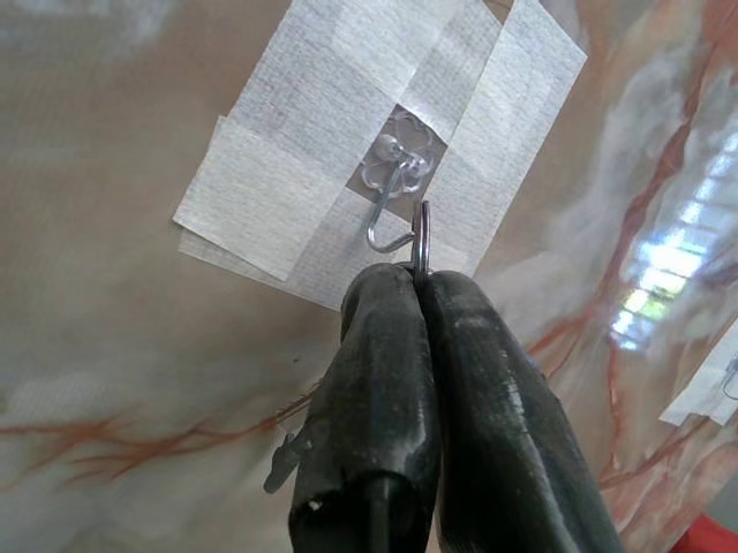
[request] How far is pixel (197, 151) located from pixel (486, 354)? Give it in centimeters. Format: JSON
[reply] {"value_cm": 6.9}
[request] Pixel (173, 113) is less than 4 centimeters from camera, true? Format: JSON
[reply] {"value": false}
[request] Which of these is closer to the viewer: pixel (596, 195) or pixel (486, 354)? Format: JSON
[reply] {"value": "pixel (486, 354)"}
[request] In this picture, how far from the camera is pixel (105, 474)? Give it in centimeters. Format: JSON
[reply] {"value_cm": 11.6}
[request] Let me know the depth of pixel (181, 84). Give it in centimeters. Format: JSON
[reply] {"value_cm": 8.8}
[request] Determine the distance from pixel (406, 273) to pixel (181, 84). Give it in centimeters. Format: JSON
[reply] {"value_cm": 6.1}
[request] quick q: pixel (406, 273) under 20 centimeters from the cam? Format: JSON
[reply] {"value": true}
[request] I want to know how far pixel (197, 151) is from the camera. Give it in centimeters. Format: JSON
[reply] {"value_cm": 9.4}
